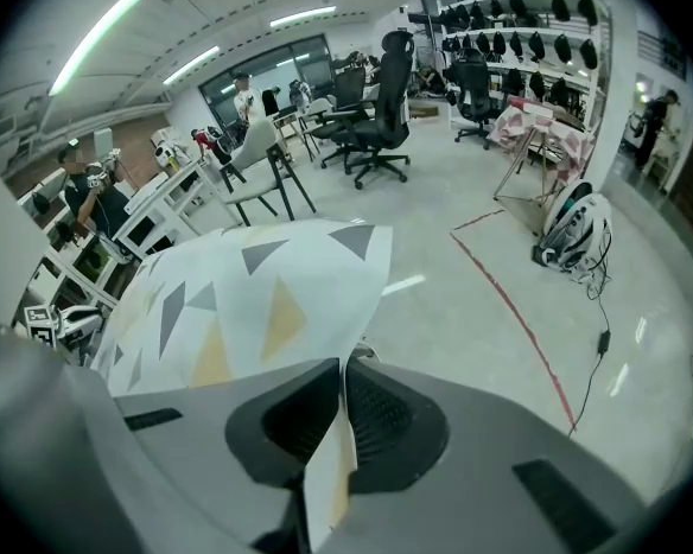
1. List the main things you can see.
Gripper, patterned sheet, office chairs, tables, people, shelves, red tape, black cable, ceiling lights
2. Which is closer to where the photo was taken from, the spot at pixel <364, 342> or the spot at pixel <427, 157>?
The spot at pixel <364, 342>.
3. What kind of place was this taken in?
It looks like an indoor workshop or lab with a shiny, light grey floor.
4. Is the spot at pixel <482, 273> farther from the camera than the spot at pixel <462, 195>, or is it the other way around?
The spot at pixel <462, 195>.
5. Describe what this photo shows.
A gripper in the foreground is pinching a pale sheet printed with grey and yellow triangles. Beyond it is a bright indoor room with chairs, tables, several people and shelves full of dark items. Red tape and a black cable lie on the shiny floor to the right.
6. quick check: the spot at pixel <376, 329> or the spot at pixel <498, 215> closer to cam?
The spot at pixel <376, 329>.
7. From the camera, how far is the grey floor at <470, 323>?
73.4 centimetres.
